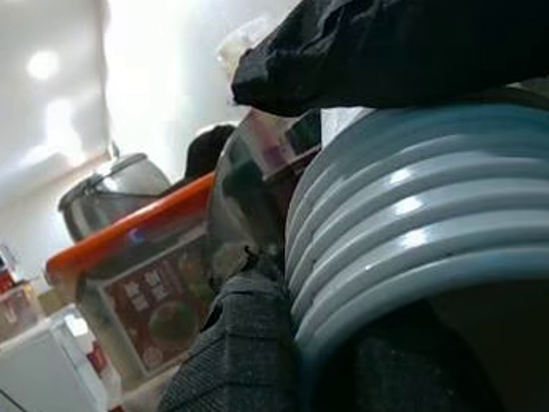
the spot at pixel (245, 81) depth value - 101 mm
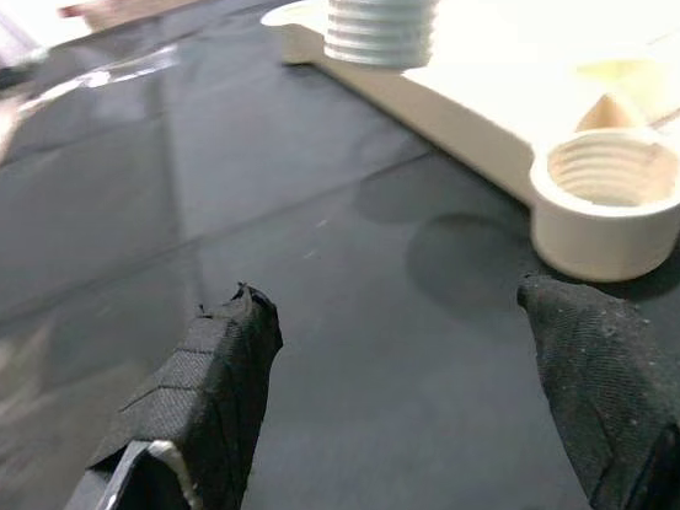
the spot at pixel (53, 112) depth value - 401 mm
